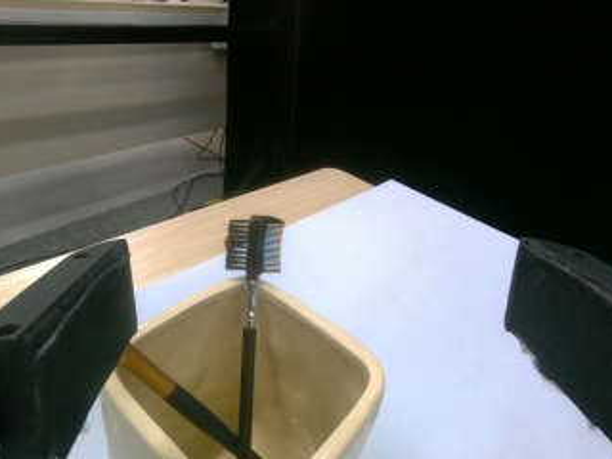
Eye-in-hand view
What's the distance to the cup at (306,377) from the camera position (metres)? Maybe 0.190 metres.
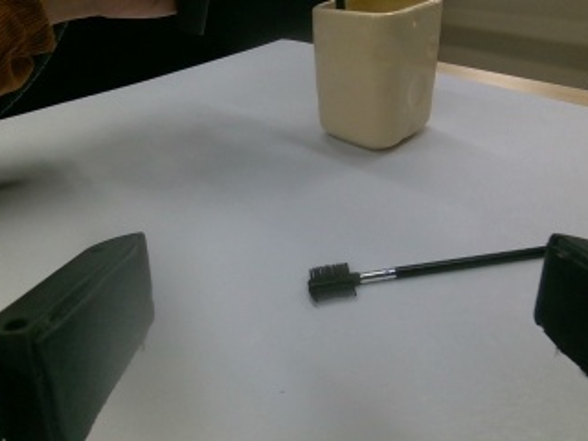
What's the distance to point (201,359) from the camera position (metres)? Maybe 0.198 metres.
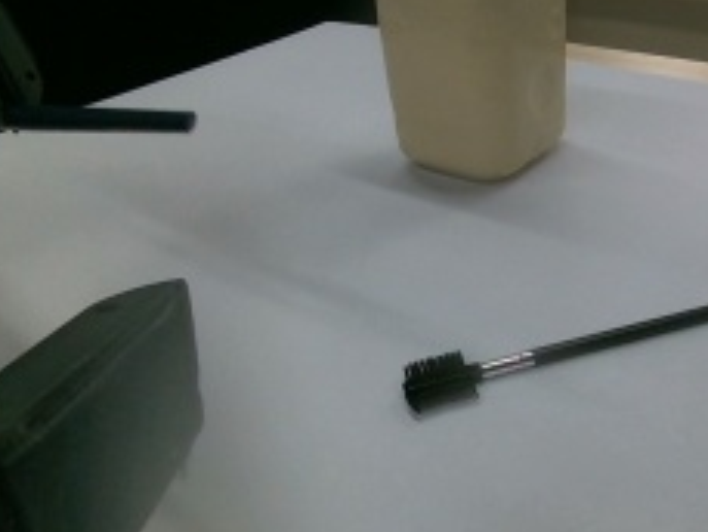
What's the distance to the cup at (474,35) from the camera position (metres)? Maybe 0.320 metres.
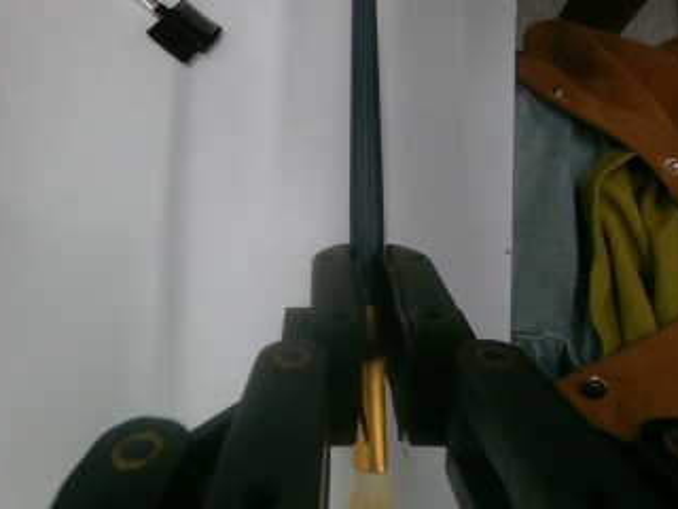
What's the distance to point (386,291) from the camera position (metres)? Maybe 0.101 metres.
